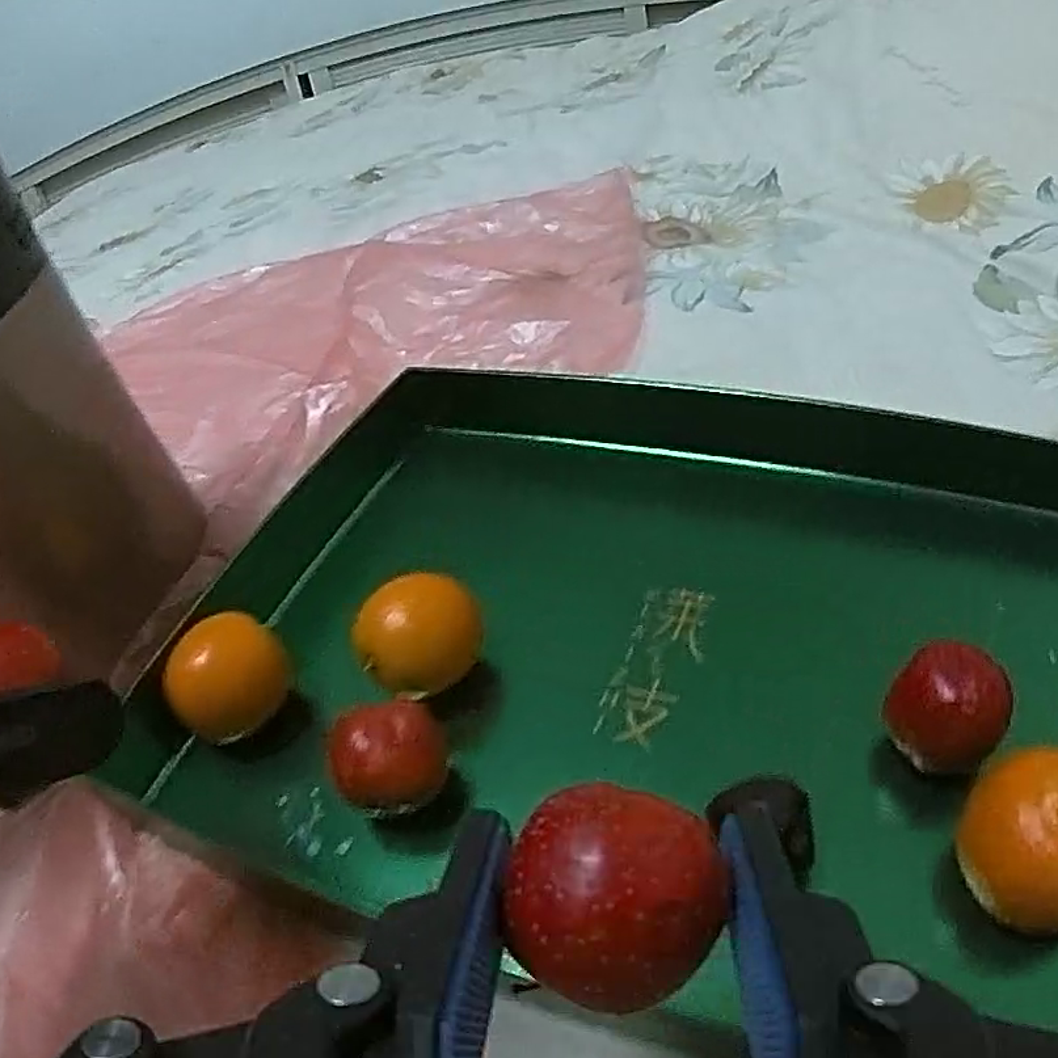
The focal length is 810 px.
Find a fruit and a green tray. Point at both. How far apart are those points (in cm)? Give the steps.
Fruit: at (618, 888), depth: about 9.2 cm
Green tray: at (704, 580), depth: about 26.6 cm
Gap across the image: about 5.4 cm
Depth gap = 26.6 - 9.2 = 17.4 cm
Straight-line distance = sqrt(gap across the image^2 + depth gap^2) = sqrt(5.4^2 + 17.4^2) = 18.2 cm
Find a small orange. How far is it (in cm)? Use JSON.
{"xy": [1046, 834], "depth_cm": 15.5}
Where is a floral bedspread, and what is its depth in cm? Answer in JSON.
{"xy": [1046, 184], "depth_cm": 41.0}
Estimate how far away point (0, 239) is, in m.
0.173
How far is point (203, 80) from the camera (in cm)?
142.4
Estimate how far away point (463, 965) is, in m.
0.078
